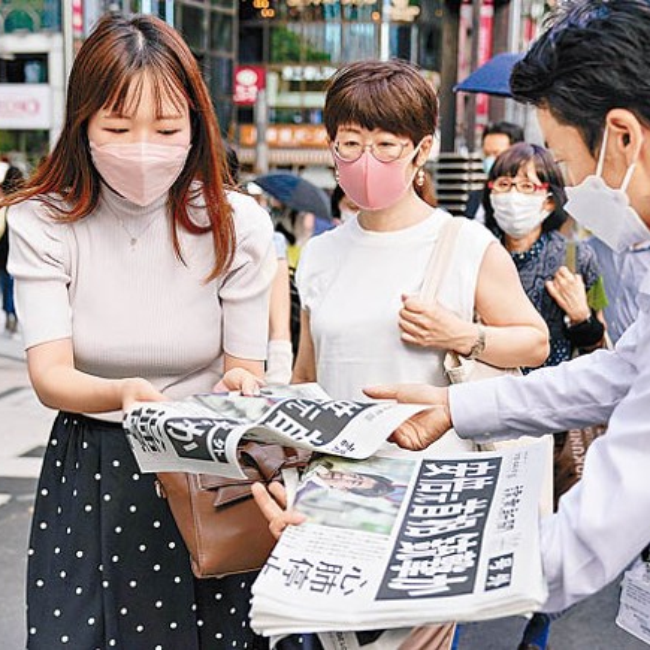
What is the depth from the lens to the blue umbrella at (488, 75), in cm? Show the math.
Edge pixels: (455, 90), (522, 54)
Physical size across the line of sight: about 43.3 cm
Size in pixels = sqrt((522 - 455)^2 + (90 - 54)^2) = 76 px
Focal length: about 920 px
Distance = focal length * physical size / size in pixels = 920 * 43.3 / 76 = 524.2 cm
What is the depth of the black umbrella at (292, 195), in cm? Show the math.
Edge pixels: (254, 178), (331, 217)
Physical size across the line of sight: about 37.4 cm
Size in pixels = sqrt((331 - 254)^2 + (217 - 178)^2) = 86 px
Distance = focal length * physical size / size in pixels = 920 * 37.4 / 86 = 400.1 cm
